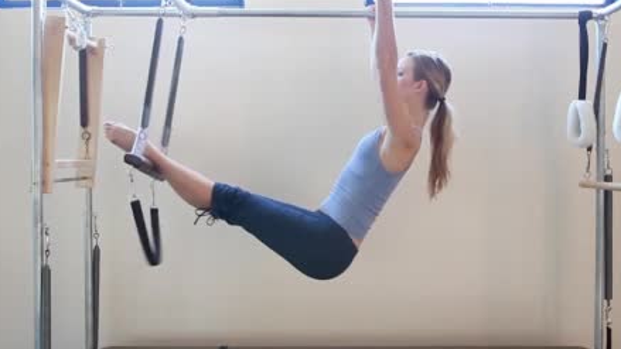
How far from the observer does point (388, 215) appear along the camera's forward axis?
272cm

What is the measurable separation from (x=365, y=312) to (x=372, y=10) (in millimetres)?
1298

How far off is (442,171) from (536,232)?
0.72 meters

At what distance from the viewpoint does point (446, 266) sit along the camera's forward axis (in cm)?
272

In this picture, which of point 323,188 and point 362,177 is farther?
point 323,188

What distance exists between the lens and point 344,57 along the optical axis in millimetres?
2703

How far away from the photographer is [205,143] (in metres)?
2.73

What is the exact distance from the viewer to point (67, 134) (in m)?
2.75

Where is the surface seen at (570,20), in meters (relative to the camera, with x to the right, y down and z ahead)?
(1.13, -0.67, 2.67)

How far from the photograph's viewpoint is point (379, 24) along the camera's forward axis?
191cm

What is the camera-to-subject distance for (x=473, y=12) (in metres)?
2.43

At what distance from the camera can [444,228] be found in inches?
107

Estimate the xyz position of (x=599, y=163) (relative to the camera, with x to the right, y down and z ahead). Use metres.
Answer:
(1.14, -0.04, 2.42)

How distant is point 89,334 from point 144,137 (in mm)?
1033

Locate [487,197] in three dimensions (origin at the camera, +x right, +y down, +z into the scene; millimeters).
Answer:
(774, 99, 2704)

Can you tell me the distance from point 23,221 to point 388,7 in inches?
73.5

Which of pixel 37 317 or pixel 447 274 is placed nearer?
pixel 37 317

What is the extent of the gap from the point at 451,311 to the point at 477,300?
122mm

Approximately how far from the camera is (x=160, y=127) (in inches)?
109

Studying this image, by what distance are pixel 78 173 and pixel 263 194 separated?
827 mm
